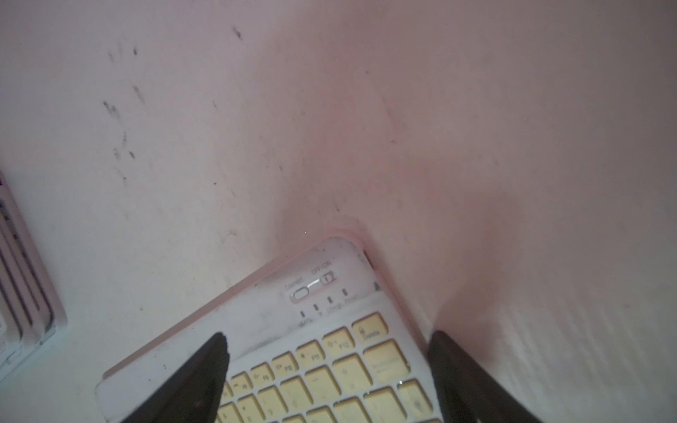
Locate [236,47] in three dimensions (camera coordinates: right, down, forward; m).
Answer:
(-0.045, -0.075, 0.116)

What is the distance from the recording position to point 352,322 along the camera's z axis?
9.6 centimetres

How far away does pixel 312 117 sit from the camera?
10.7cm

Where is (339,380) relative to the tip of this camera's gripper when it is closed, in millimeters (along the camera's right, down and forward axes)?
(5, 16, 6)

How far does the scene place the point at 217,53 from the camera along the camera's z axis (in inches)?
4.71

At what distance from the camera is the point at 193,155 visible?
0.13m

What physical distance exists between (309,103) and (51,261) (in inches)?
9.63

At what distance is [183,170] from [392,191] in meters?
0.12

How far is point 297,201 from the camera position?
113mm

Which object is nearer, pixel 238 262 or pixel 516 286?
pixel 516 286

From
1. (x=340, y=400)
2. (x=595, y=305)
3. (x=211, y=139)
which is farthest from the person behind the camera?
(x=211, y=139)

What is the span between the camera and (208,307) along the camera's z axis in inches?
5.07

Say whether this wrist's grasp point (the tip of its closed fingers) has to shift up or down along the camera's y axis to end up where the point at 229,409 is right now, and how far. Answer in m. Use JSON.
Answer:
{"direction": "down", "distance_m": 0.045}

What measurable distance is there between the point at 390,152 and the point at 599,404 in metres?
0.11

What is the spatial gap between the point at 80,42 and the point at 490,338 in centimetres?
27.5

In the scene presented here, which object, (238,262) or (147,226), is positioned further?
(147,226)

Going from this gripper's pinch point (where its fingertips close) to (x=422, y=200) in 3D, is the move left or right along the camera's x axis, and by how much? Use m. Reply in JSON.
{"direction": "right", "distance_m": 0.037}

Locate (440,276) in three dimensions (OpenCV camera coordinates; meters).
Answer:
(0.046, 0.025, 0.096)

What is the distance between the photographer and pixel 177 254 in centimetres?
14.3

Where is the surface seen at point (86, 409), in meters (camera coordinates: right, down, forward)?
(-0.199, 0.153, 0.196)

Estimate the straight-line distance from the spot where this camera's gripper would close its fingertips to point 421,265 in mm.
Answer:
48

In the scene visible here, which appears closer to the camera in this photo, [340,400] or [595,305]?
[595,305]

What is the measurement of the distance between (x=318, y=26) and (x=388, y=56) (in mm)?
33

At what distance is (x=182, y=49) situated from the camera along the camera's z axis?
0.13 m

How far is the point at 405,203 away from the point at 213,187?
9.9cm

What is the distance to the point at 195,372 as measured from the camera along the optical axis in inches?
2.81

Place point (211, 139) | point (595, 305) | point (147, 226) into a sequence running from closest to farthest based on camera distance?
point (595, 305), point (211, 139), point (147, 226)
